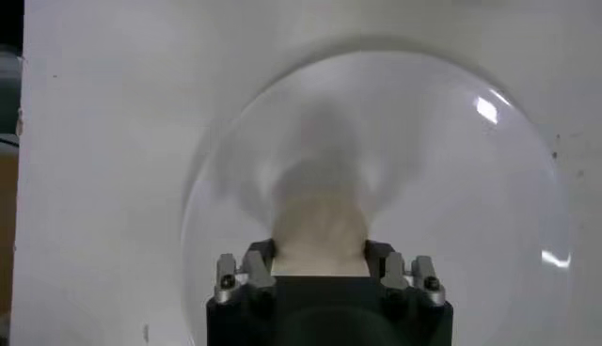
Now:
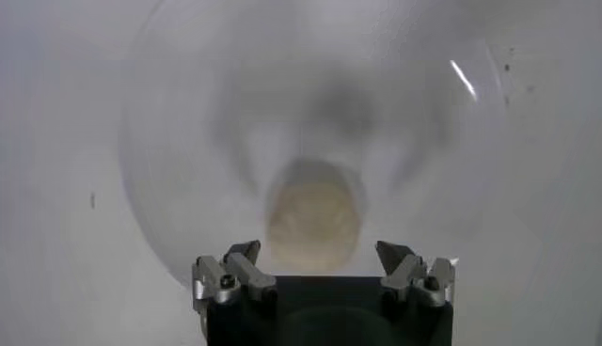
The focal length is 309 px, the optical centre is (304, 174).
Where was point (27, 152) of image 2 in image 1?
[75, 292]
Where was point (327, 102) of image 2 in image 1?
[393, 206]
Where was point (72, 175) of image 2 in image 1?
[125, 311]
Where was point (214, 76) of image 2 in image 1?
[276, 193]
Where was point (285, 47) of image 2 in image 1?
[347, 156]
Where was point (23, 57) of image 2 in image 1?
[71, 192]
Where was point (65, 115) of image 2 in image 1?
[116, 247]
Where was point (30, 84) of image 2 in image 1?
[79, 218]
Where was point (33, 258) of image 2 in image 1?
out of view
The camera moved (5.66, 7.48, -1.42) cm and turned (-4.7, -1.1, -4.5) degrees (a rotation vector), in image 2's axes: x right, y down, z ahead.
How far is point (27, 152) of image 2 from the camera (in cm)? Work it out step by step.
Same point in image 1: (75, 292)
Lens distortion: small
With the camera's turn undone = (75, 292) rotated by (4.7, 1.1, 4.5) degrees = (82, 245)
Parallax in y = 245 - 152 = 93 px
Pixels from centre = 245 - 174 = 71 px
Depth = (focal length · move down - pixels from centre · move ahead) / parallax = (309 · 7.48 - 71 · (-1.42)) / 93 = (2311.32 - (-100.82)) / 93 = 2412.14 / 93 = 25.9 cm
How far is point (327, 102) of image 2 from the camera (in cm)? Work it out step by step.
Same point in image 1: (393, 206)
Lens distortion: small
With the camera's turn undone = (393, 206) rotated by (4.7, 1.1, 4.5) degrees = (397, 188)
Parallax in y = 188 - 102 = 86 px
Pixels from centre = 188 - 174 = 14 px
Depth = (focal length · move down - pixels from centre · move ahead) / parallax = (309 · 7.48 - 14 · (-1.42)) / 86 = (2311.32 - (-19.88)) / 86 = 2331.2 / 86 = 27.1 cm
